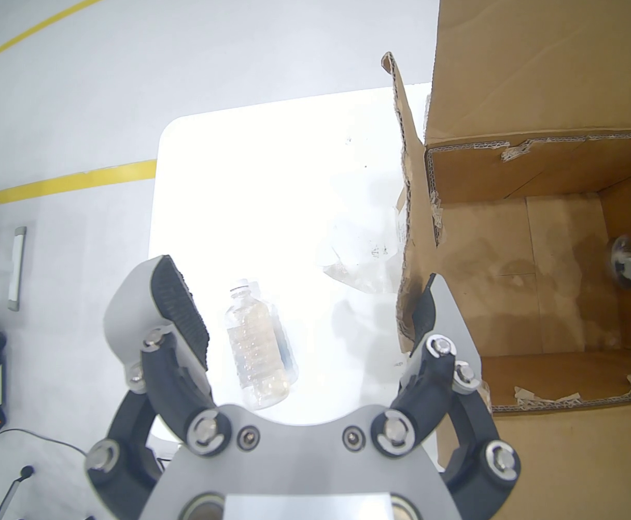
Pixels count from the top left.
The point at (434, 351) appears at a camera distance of nine centimetres.
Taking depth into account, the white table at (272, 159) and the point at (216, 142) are twelve centimetres apart.
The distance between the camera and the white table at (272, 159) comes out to forty-three centimetres.
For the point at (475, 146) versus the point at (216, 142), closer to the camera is the point at (475, 146).
